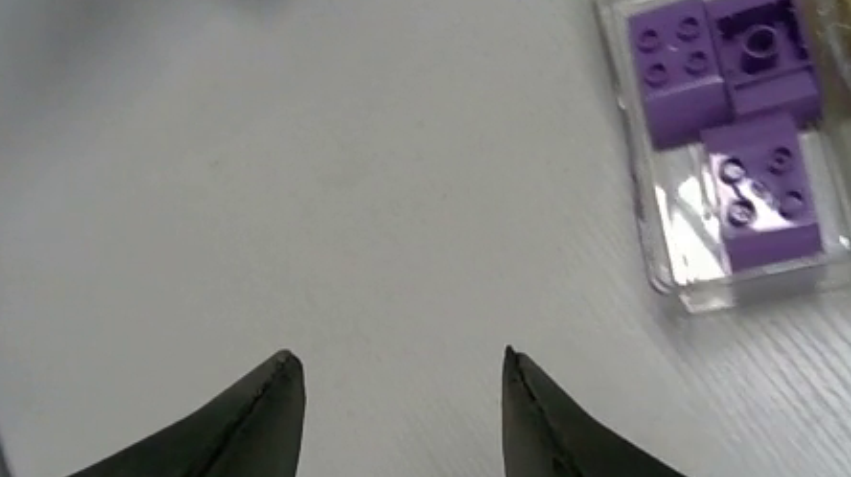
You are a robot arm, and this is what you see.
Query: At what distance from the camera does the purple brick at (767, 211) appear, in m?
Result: 0.260 metres.
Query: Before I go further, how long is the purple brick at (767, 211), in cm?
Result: 5.3 centimetres.
